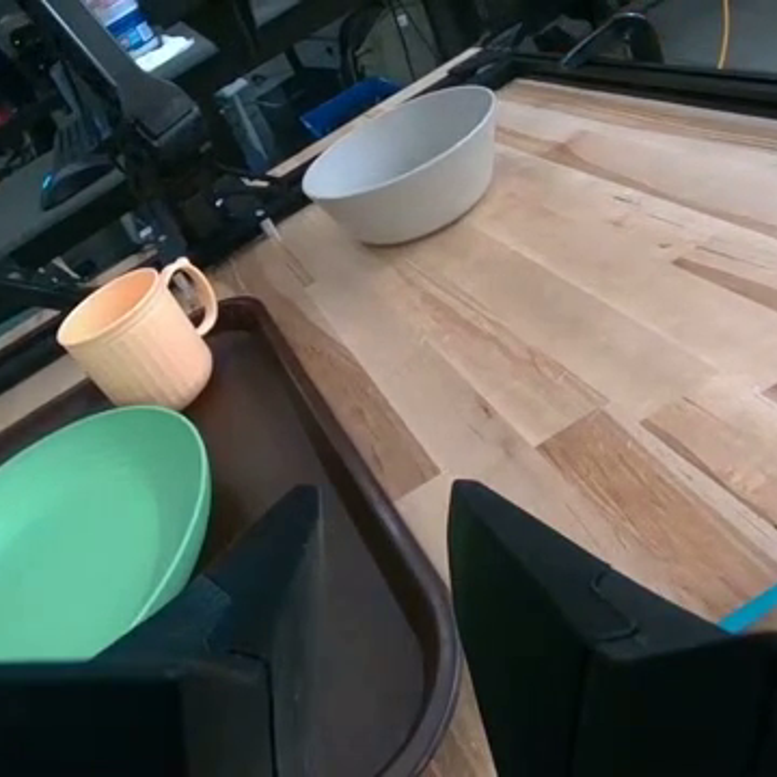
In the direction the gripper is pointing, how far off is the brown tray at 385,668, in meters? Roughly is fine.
0.14
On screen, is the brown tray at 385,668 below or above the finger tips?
below
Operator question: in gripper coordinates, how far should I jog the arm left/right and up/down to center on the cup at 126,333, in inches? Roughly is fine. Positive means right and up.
(-5, -3)
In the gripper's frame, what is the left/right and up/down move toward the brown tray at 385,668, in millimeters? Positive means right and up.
(+19, -155)
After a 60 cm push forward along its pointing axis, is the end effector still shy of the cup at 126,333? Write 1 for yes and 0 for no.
0
